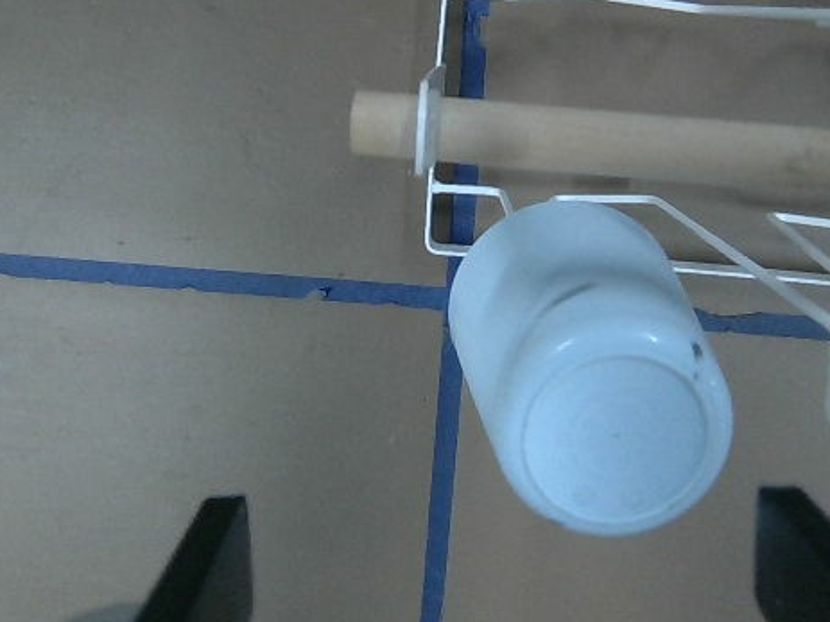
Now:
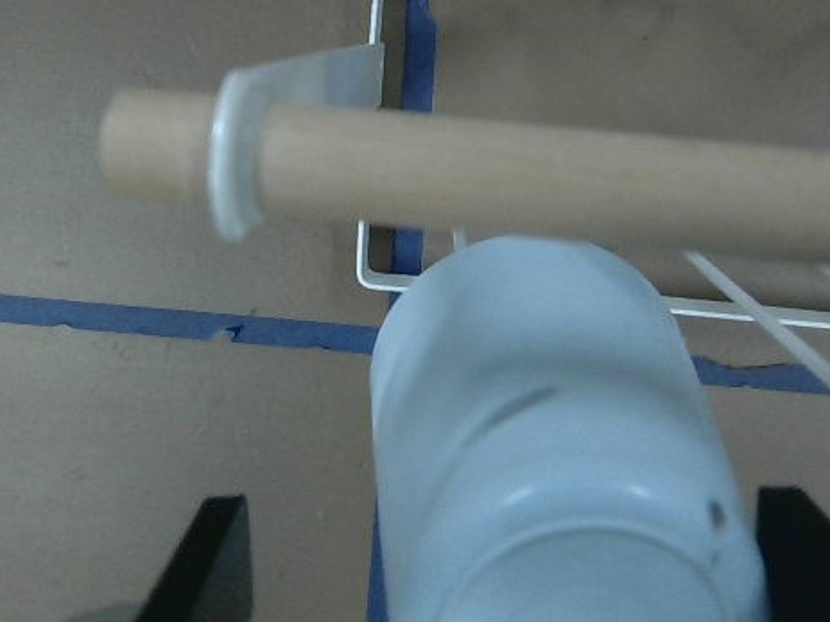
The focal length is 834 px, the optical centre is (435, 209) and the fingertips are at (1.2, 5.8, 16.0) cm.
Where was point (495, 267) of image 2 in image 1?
[546, 219]
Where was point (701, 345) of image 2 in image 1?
[696, 297]
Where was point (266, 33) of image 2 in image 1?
[352, 55]
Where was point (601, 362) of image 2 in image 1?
[622, 270]
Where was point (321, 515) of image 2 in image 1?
[392, 441]
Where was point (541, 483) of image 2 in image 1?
[587, 333]
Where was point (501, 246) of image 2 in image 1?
[549, 207]
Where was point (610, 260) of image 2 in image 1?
[622, 217]
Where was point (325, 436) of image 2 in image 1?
[396, 376]
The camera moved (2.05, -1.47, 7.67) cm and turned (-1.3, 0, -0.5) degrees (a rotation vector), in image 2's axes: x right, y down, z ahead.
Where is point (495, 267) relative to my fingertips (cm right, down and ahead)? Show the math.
Match in image 1: (546, 219)
Lens distortion: small
Without the rotation = (546, 219) rotated by (1.3, 0, 0.5) degrees = (546, 201)
Disparity in y = 201 − 267 = -66 px
Pixels from centre = 201 − 209 = -8 px
Depth = (focal length × move down − pixels from centre × move ahead) ÷ disparity = (834 × (-1.47) − (-8) × 7.67) ÷ (-66) = (-1225.98 − (-61.36)) ÷ (-66) = -1164.62 ÷ (-66) = 17.6 cm
Right of the camera = (x − centre x) × depth ÷ focal length = (495 − 435) × 17.6 ÷ 834 = 1.3 cm
Down from the camera = (y − centre y) × depth ÷ focal length = (267 − 209) × 17.6 ÷ 834 = 1.2 cm
Offset = (right, down, depth) − fingertips = (1.3, 1.2, 17.6) − (1.2, 5.8, 16.0) = (0.1, -4.6, 1.6) cm
Between the fingers? no
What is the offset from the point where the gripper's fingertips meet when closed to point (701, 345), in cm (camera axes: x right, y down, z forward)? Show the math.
Match in image 1: (696, 297)
Lens distortion: small
Without the rotation = (696, 297) rotated by (1.3, 0, 0.5) degrees = (695, 280)
Disparity in y = 280 − 345 = -65 px
Pixels from centre = 280 − 209 = 71 px
Depth = (focal length × move down − pixels from centre × move ahead) ÷ disparity = (834 × (-1.47) − 71 × 7.67) ÷ (-65) = (-1225.98 − 544.57) ÷ (-65) = -1770.55 ÷ (-65) = 27.2 cm
Right of the camera = (x − centre x) × depth ÷ focal length = (701 − 435) × 27.2 ÷ 834 = 8.7 cm
Down from the camera = (y − centre y) × depth ÷ focal length = (345 − 209) × 27.2 ÷ 834 = 4.4 cm
Offset = (right, down, depth) − fingertips = (8.7, 4.4, 27.2) − (1.2, 5.8, 16.0) = (7.5, -1.4, 11.2) cm
Between the fingers? no
